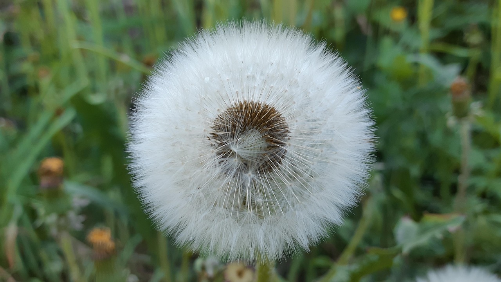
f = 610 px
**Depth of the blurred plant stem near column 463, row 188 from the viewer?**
The camera is 23.3 centimeters from the blurred plant stem near column 463, row 188.

